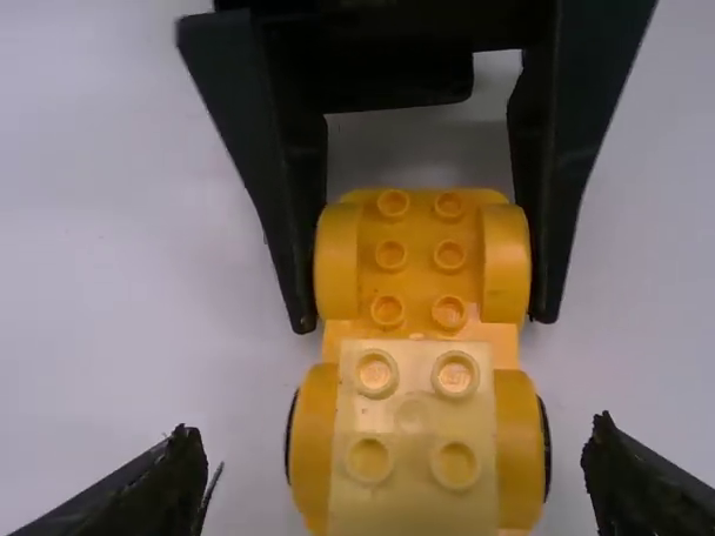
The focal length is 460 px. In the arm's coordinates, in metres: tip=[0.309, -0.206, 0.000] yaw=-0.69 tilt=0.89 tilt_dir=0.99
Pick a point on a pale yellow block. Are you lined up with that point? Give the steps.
Pale yellow block: pixel (415, 453)
Spot straight below the gripper: (388, 453)
Gap right in the image ≈ 0.005 m
Gap up in the image ≈ 0.000 m
Image right, in the arm's axes = (cos(yaw), sin(yaw)) = (cos(-0.69), sin(-0.69)) = (0.771, -0.637)
Image up, in the arm's axes = (-sin(yaw), cos(yaw)) = (0.637, 0.771)
Move = gap right × image right + gap up × image up = 0.005 × (0.771, -0.637) + 0.000 × (0.637, 0.771) = (0.004, -0.003) m
New position = tip + move = (0.309, -0.206) + (0.004, -0.003) = (0.313, -0.209) m
Length of the move = √(0.004² + (-0.003)²) = 0.005 m
Lined up (within 0.02 m)? 0.005 < 0.02, so yes
